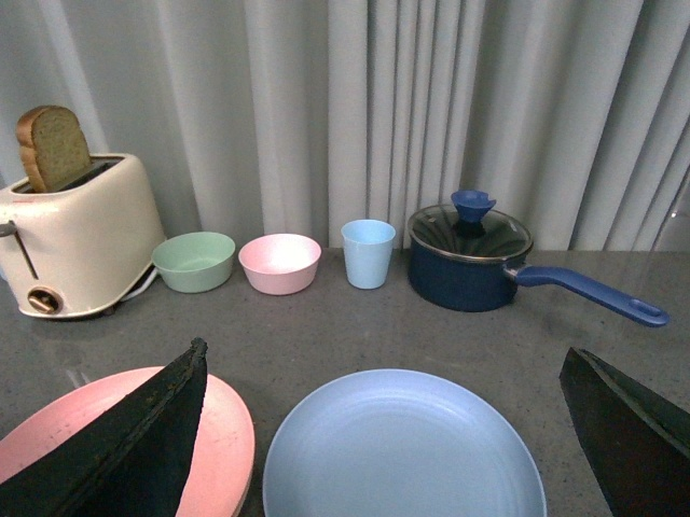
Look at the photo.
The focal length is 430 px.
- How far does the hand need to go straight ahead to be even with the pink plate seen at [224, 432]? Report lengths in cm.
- Around 17.9 centimeters to go.
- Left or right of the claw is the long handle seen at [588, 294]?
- From what I can see, right.
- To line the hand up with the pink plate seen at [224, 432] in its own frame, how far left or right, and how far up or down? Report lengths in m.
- The in-plane displacement from the gripper axis to the pink plate seen at [224, 432] amounts to 0.116 meters left and 0.253 meters down.
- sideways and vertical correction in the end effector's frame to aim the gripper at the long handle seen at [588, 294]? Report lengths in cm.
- Aligning the claw with the long handle seen at [588, 294] in the gripper's own frame takes 25.0 centimeters right and 18.6 centimeters down.
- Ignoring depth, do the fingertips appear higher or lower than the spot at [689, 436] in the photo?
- The fingertips are higher in the photo.
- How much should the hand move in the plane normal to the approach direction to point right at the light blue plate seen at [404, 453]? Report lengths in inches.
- In gripper coordinates, pointing the fingers straight at the light blue plate seen at [404, 453] calls for a shift of 1.8 inches right and 10.6 inches down.
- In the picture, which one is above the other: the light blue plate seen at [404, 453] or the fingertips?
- In the picture, the fingertips are above the light blue plate seen at [404, 453].
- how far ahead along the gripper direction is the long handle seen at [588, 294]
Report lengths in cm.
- Estimated 30.2 centimeters.
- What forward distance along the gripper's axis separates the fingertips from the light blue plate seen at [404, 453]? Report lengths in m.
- Looks like 0.170 meters.
